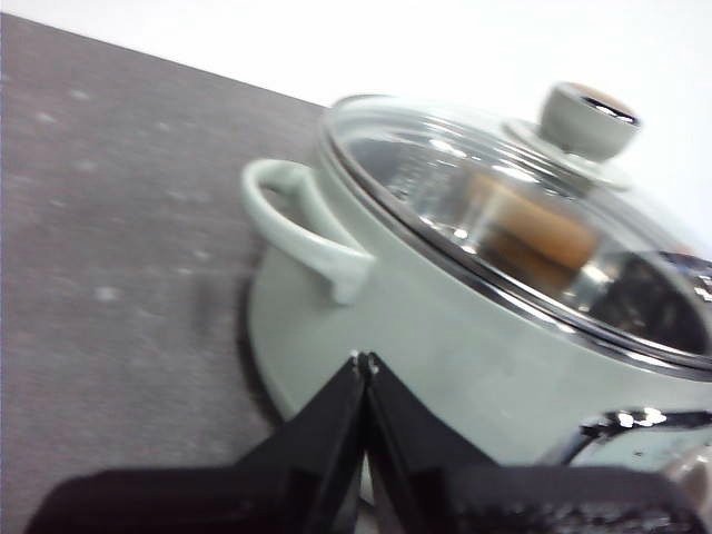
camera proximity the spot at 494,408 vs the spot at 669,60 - the spot at 494,408
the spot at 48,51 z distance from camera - 0.543 metres
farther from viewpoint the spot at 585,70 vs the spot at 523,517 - the spot at 585,70
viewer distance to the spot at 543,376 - 0.174 metres
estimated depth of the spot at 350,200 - 0.200 metres
